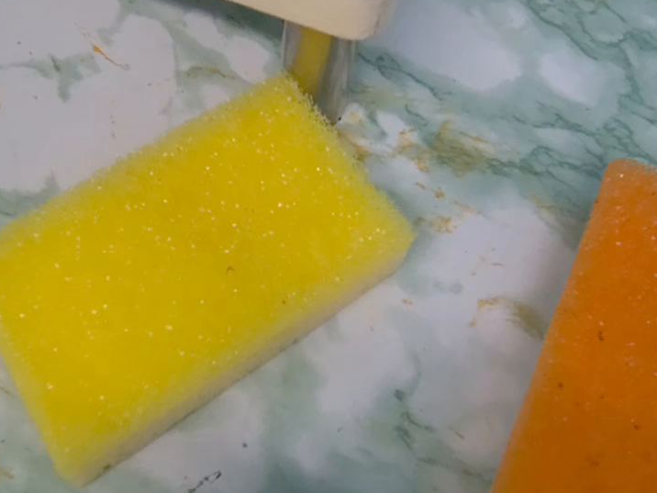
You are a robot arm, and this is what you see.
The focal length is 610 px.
Moving sideways at a steady speed, the yellow sponge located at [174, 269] would exit the picture slowest by heading which way, right or left?
right
The yellow sponge would fall on which page of a book spread, left or right, if the image is printed mirrored?
right
